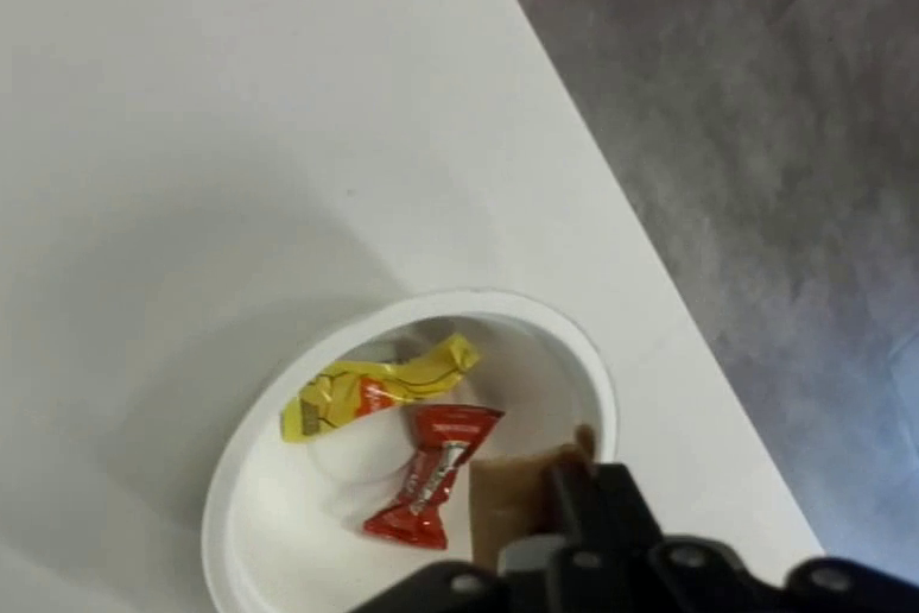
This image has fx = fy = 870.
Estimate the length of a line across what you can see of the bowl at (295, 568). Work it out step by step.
True size ≈ 14.2 cm
Opposite edges: (201, 542), (595, 348)
Apparent size = √((595 - 201)² + (542 - 348)²) = 439 px
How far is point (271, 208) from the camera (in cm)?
27.7
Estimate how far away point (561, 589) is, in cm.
11.9
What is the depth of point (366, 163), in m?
0.28
